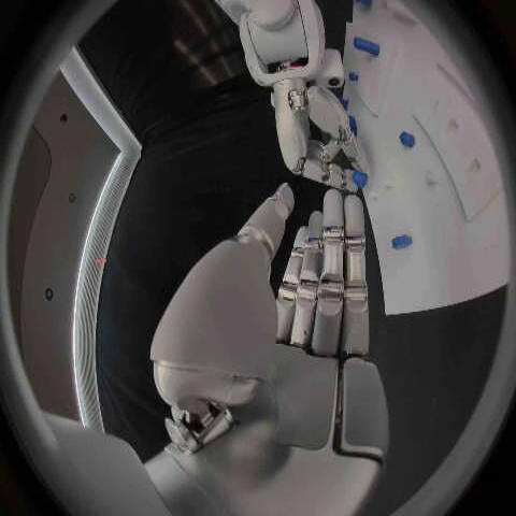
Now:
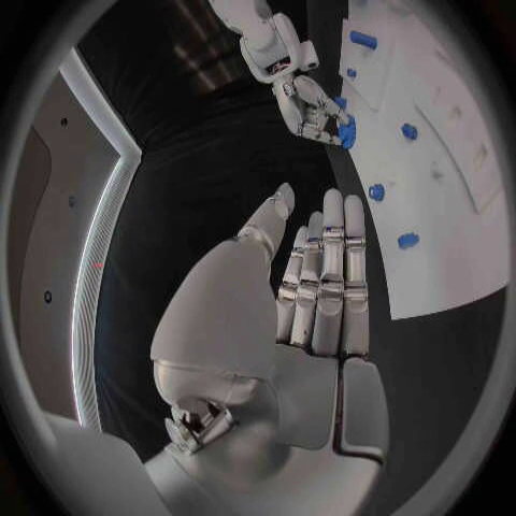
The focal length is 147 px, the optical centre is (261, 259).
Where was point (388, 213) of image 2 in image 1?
[385, 215]
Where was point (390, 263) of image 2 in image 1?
[386, 263]
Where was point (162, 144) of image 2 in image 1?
[162, 140]
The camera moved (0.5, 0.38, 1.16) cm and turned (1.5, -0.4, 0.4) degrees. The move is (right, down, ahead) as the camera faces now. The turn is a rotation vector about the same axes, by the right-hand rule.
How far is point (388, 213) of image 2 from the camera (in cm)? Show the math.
Match in image 1: (385, 215)
Lens distortion: too large to triangulate
Estimated depth ≈ 17.9 cm
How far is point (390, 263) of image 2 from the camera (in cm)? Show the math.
Match in image 1: (386, 263)
Lens distortion: too large to triangulate
Estimated depth ≈ 18.1 cm
